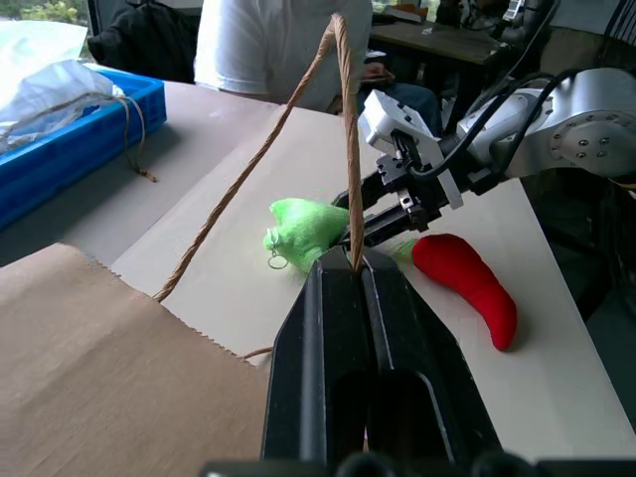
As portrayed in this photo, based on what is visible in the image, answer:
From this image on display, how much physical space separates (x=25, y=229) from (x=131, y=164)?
0.134 m

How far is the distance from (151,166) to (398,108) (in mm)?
286

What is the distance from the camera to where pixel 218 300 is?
28.8cm

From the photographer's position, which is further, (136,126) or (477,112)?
(136,126)

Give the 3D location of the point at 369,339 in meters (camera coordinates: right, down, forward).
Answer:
(0.009, 0.016, 0.064)

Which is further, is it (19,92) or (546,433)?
(19,92)

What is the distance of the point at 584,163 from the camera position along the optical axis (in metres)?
0.274

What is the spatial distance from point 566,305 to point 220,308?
0.284m

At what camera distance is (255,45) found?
76.0 cm

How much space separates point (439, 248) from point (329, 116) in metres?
0.413

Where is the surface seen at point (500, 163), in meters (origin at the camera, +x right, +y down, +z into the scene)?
(0.134, -0.056, 0.285)

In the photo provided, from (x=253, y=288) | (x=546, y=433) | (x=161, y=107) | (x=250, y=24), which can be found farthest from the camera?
(x=250, y=24)

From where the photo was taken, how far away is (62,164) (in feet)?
1.188

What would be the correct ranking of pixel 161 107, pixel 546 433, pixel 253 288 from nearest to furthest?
pixel 546 433 < pixel 253 288 < pixel 161 107

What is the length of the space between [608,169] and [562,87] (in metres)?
0.066

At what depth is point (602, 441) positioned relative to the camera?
232 millimetres

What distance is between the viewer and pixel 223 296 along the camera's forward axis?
11.54 inches

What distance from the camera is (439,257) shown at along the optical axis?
1.043 feet

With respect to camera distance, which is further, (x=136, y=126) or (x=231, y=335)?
(x=136, y=126)

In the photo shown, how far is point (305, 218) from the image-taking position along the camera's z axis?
307 millimetres

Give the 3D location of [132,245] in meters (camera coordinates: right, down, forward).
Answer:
(-0.154, 0.006, 0.328)

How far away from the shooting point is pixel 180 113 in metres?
0.576

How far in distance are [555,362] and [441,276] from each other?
9.9 cm
